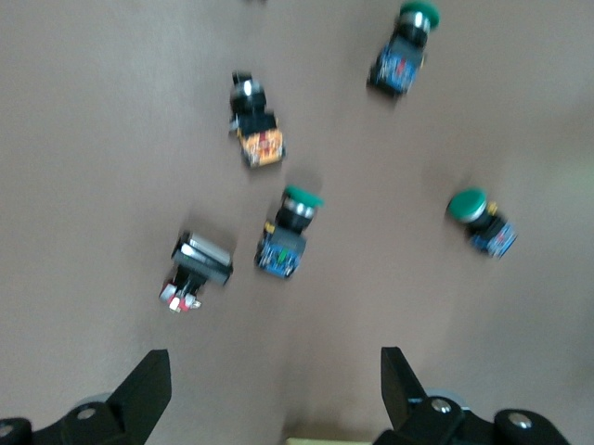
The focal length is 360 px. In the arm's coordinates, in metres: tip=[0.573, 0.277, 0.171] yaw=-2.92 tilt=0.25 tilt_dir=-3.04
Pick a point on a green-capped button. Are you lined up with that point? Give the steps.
Green-capped button: at (290, 233)
Where the gripper would land: (237, 261)
Error right in the picture: about 0.044 m
Error up in the picture: about 0.029 m
Picture right, in the arm's axes = (cos(yaw), sin(yaw)) = (cos(-2.92), sin(-2.92)) = (-0.976, -0.220)
Picture up, in the arm's axes = (-sin(yaw), cos(yaw)) = (0.220, -0.976)
Move = error right * picture right + error up * picture up = 0.044 * (-0.976, -0.220) + 0.029 * (0.220, -0.976) = (-0.037, -0.038) m
Target = tip + move = (0.573, 0.277) + (-0.037, -0.038) = (0.536, 0.239) m
Distance to move = sqrt((-0.037)^2 + (-0.038)^2) = 0.053 m
Lined up (within 0.02 m)? 0.053 >= 0.02, so no
